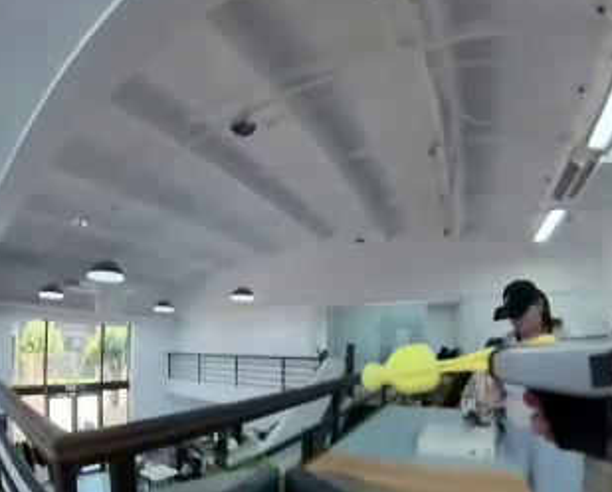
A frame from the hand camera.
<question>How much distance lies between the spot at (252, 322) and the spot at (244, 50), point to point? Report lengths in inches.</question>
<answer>220.5</answer>
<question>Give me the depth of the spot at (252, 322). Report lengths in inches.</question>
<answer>265.7</answer>
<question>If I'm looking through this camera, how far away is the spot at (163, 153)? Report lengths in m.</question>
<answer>3.776</answer>
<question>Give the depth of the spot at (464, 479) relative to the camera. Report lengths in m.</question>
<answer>0.797</answer>
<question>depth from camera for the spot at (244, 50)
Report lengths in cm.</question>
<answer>238.3</answer>
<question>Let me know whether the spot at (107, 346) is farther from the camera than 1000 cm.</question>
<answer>no</answer>
